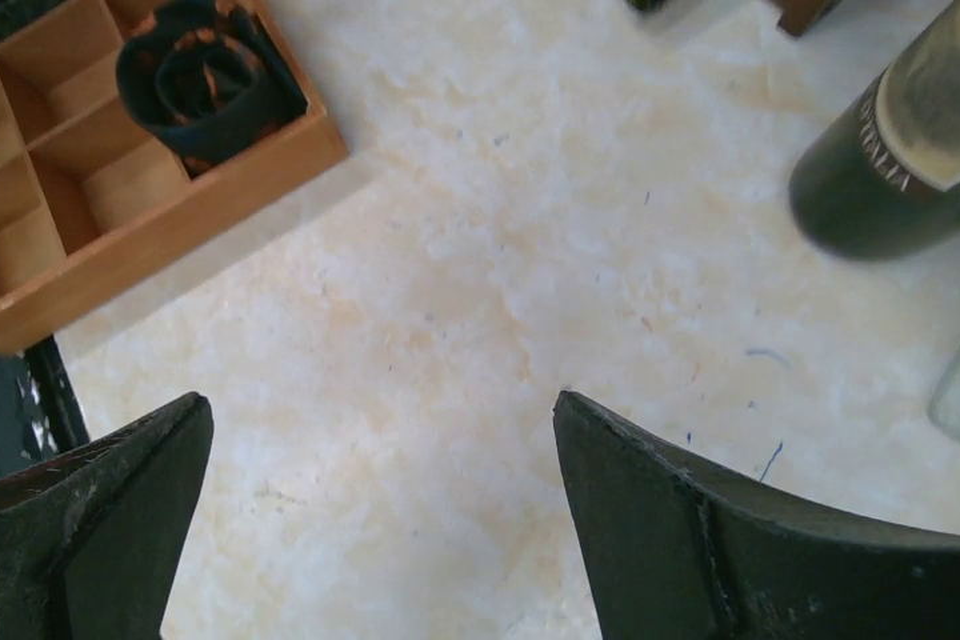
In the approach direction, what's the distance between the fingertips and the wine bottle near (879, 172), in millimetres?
I'd say 117 millimetres.
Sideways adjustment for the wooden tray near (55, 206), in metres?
0.204 metres to the left to line up with the wooden tray near (55, 206).
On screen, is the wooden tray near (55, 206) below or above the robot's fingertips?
In the camera image, the wooden tray near (55, 206) is above the robot's fingertips.
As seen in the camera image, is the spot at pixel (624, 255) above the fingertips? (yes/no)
Yes.
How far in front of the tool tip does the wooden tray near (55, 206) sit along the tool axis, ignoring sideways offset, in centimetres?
Around 19.8 centimetres to go.
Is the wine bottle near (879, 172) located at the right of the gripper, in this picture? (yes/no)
yes
